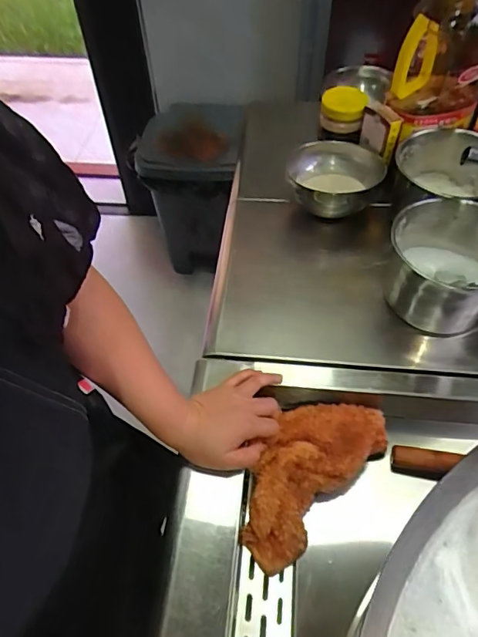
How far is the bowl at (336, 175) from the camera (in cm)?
73.4
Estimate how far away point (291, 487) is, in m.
0.527
